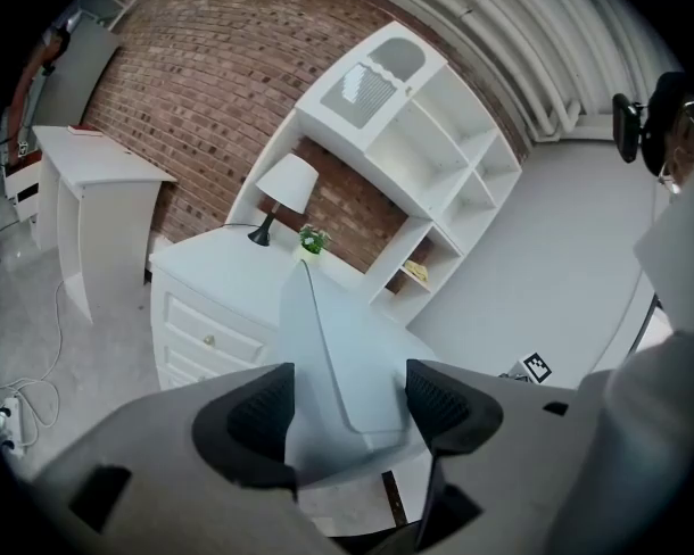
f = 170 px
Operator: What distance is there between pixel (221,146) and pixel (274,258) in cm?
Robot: 71.0
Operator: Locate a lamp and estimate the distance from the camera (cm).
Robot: (283,185), 53.1 cm
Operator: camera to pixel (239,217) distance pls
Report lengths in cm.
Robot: 62.7
